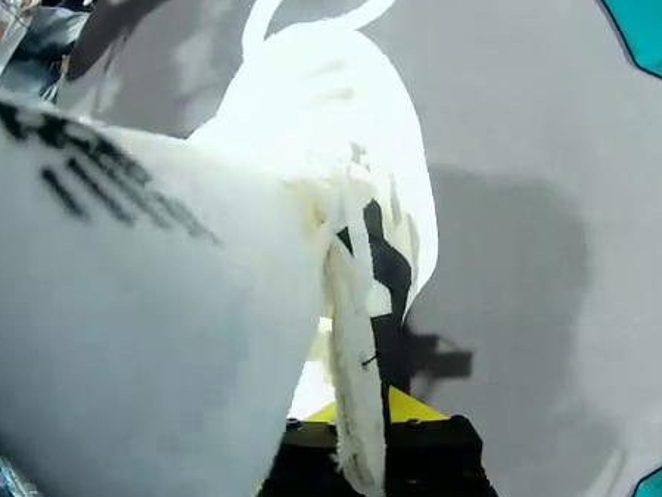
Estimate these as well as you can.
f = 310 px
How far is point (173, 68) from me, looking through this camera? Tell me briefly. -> Along the camera's viewing axis, point (173, 68) is 7.9 in out.
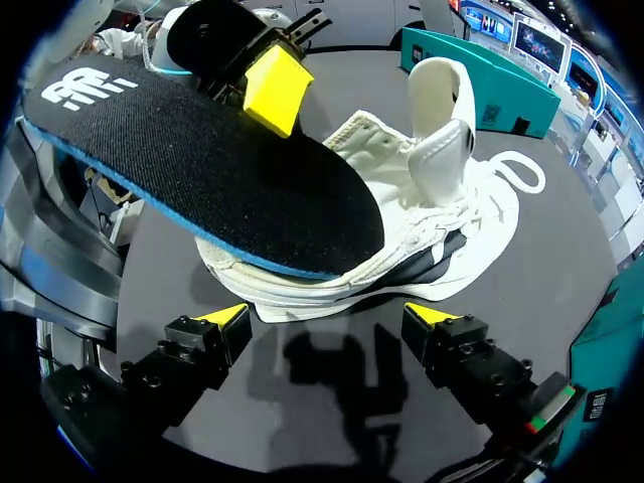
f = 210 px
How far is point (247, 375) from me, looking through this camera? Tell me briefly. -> Along the camera's viewing axis, point (247, 375) is 5.9 in out.
